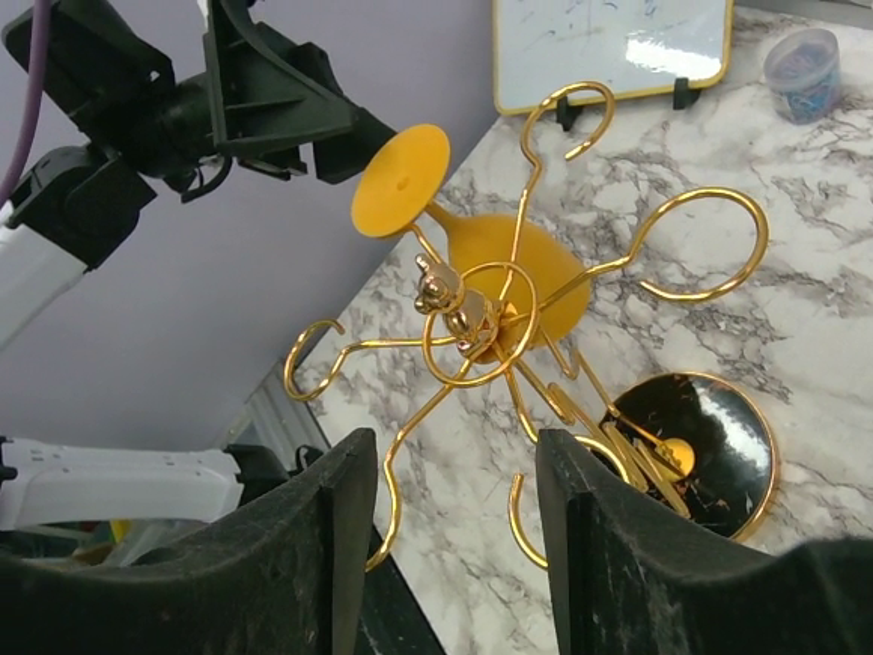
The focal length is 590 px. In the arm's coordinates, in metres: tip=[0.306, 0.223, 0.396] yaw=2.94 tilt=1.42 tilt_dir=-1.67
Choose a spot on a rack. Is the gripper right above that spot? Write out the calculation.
Rack: at (482, 322)
Where the gripper would land: (760, 595)
Error right in the picture: about -0.043 m
Error up in the picture: about 0.092 m
Picture right, in the arm's axes = (cos(yaw), sin(yaw)) = (cos(2.94), sin(2.94)) = (-0.980, 0.200)
Picture up, in the arm's axes = (-sin(yaw), cos(yaw)) = (-0.200, -0.980)
Move = error right * picture right + error up * picture up = -0.043 * (-0.980, 0.200) + 0.092 * (-0.200, -0.980) = (0.024, -0.099) m
Goal = tip + move = (0.306, 0.223) + (0.024, -0.099) = (0.330, 0.124) m
Distance to move = sqrt(0.024^2 + (-0.099)^2) = 0.102 m
Lined up (within 0.02 m)? 0.102 >= 0.02, so no
